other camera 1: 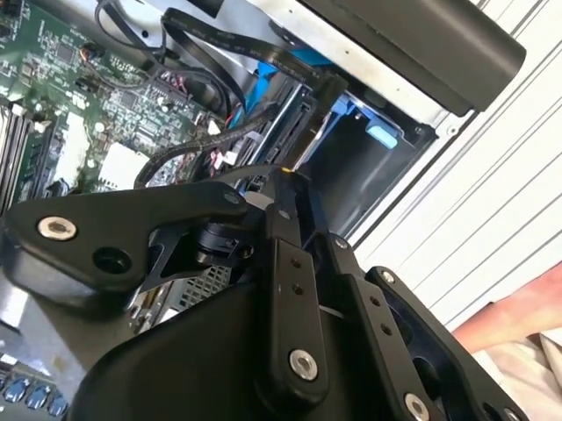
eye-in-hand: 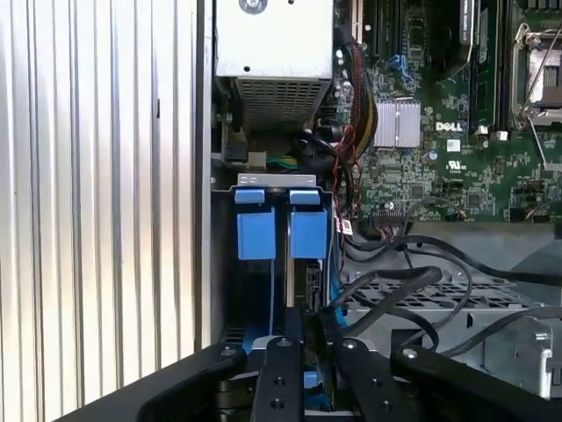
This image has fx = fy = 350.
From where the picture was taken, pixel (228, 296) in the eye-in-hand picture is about 28.2 cm away.
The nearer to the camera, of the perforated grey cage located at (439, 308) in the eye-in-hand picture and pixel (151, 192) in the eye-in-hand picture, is the perforated grey cage located at (439, 308) in the eye-in-hand picture.
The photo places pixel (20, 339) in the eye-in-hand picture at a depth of 33.5 cm.
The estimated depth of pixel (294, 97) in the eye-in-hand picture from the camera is 21.5 cm.
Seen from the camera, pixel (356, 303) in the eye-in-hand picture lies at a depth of 27.3 cm.
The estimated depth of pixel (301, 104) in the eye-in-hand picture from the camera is 23.0 cm.
